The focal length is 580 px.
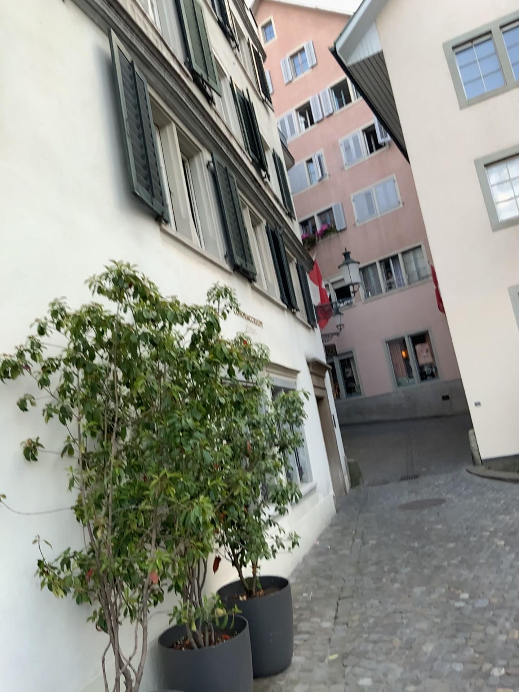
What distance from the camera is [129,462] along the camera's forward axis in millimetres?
2752

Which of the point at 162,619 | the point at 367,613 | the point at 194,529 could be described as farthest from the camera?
the point at 367,613

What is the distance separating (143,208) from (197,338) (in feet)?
6.94

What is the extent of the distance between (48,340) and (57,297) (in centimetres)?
32

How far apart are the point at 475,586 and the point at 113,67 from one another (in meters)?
5.20

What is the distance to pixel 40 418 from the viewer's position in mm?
3035

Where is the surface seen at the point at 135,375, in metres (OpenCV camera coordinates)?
(-0.58, 0.15, 2.69)

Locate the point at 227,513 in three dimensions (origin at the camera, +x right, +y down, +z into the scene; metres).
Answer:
(-0.19, 0.95, 3.23)

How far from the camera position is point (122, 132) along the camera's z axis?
4602mm

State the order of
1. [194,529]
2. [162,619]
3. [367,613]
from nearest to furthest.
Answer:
[194,529]
[162,619]
[367,613]

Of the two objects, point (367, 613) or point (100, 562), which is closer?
point (100, 562)

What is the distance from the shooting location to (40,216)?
3.45m

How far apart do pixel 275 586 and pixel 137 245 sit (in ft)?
8.90

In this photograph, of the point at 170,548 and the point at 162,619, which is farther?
the point at 162,619

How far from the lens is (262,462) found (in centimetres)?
355

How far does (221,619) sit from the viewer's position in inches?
141

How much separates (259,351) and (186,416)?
0.79m

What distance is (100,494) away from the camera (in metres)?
2.80

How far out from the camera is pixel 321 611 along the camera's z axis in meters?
4.75

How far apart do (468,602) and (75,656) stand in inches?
119

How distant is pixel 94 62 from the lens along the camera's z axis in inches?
176

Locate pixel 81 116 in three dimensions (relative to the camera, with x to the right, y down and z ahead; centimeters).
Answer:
(-127, -161, 410)
